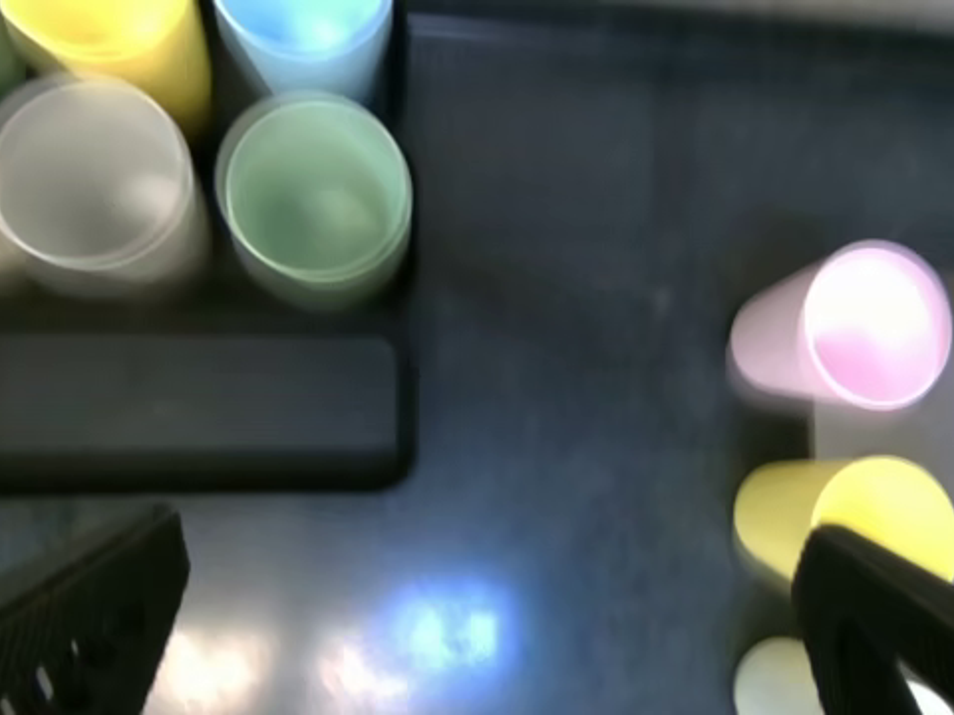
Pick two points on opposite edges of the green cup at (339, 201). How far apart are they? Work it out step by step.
Real span ≈ 7.4 cm
Endpoints: (219, 201), (412, 201)
Span in pixels = 412 − 219 = 193 px
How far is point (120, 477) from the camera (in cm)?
31.5
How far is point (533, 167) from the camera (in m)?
0.361
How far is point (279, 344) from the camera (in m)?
0.334
